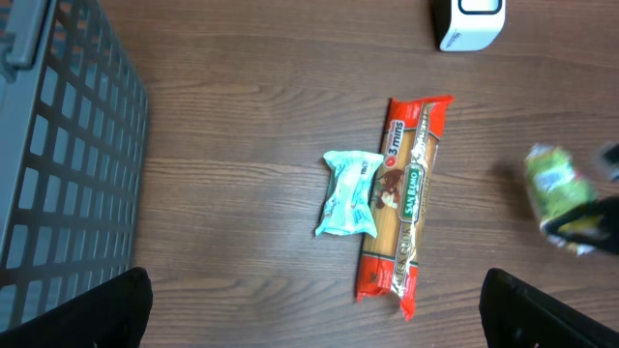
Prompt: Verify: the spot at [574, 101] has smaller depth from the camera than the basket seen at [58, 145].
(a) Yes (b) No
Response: b

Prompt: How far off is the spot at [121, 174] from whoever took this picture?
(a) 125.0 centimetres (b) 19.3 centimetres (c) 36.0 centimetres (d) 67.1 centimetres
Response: c

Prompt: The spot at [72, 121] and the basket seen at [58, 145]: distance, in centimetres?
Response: 2.7 centimetres

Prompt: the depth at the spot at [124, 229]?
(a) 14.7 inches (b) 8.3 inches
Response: a

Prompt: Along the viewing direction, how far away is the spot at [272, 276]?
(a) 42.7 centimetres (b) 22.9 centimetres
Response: a

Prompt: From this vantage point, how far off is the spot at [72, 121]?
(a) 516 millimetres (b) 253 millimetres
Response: b

